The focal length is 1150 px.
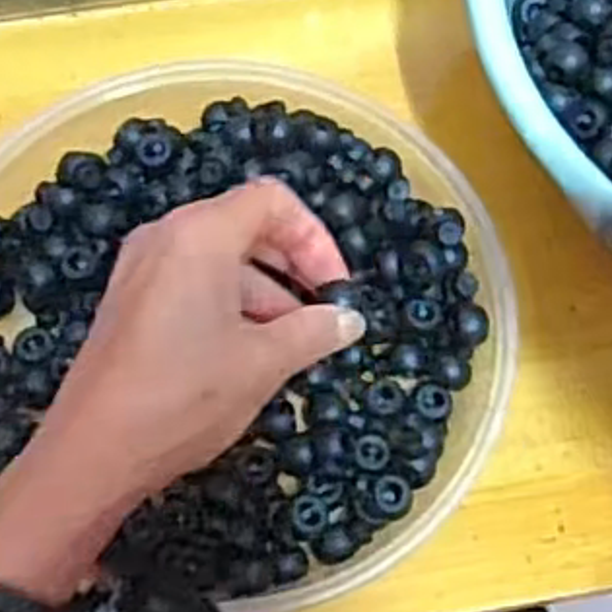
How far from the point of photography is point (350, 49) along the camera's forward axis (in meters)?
0.554

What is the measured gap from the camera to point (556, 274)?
51.0 cm

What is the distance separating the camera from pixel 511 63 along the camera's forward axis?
43.0 cm

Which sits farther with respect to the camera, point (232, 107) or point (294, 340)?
point (232, 107)

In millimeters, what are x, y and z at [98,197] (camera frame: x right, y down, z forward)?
(-86, -45, 477)

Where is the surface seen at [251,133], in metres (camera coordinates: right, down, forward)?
(-0.023, -0.073, 0.483)

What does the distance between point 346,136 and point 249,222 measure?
12.3 centimetres

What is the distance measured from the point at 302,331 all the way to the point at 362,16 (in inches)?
9.13

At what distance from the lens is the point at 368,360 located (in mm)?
473

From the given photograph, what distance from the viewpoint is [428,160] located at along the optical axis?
482 millimetres

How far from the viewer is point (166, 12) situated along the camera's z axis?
56.3 centimetres

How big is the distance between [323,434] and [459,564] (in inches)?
2.85

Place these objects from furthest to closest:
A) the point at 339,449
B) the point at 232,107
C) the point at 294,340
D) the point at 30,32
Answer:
the point at 30,32
the point at 232,107
the point at 339,449
the point at 294,340

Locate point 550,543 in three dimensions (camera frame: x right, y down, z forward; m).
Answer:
(0.095, 0.092, 0.453)

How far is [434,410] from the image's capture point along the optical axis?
1.520ft

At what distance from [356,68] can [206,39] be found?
0.075 meters

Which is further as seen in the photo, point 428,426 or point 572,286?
point 572,286

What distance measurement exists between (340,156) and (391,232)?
40mm

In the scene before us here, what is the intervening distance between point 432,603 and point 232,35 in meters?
0.282

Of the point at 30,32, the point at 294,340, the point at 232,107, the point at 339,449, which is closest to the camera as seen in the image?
the point at 294,340

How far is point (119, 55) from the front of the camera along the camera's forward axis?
556mm

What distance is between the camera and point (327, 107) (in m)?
0.494

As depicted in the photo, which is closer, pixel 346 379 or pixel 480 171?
pixel 346 379
